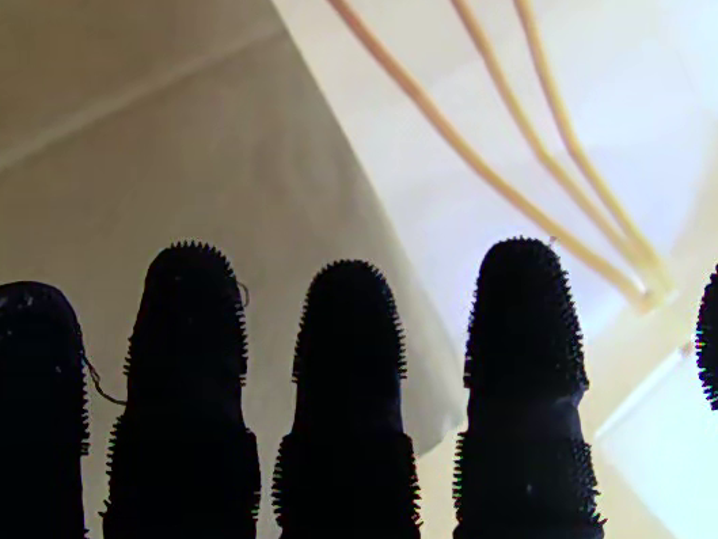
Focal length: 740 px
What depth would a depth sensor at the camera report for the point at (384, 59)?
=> roughly 557 millimeters
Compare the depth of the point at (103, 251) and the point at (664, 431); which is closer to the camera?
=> the point at (103, 251)
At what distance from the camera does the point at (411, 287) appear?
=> roughly 286 millimeters
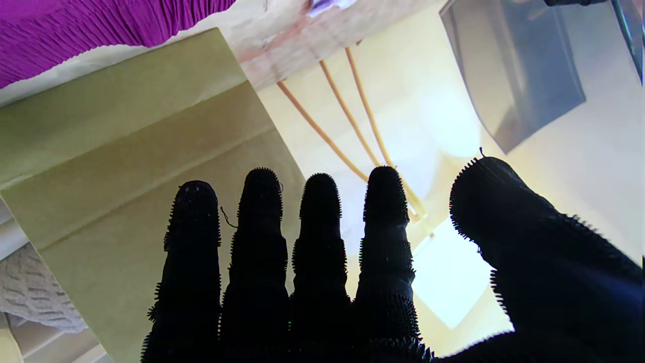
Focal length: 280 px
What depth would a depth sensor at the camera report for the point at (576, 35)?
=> roughly 717 millimeters
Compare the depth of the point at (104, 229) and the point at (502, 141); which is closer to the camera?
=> the point at (104, 229)
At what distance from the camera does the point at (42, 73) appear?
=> roughly 193 millimeters
